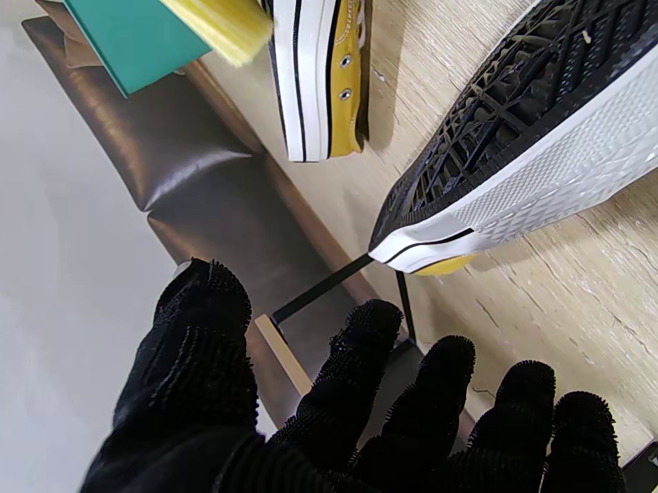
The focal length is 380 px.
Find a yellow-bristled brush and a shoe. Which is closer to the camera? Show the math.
Yellow-bristled brush: pixel (229, 22), depth ≈ 19.1 cm
Shoe: pixel (318, 40), depth ≈ 21.6 cm
Compare the depths: 19.1 < 21.6
Closer to the camera: yellow-bristled brush
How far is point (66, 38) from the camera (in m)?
0.616
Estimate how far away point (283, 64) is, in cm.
23.0
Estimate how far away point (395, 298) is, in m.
0.483
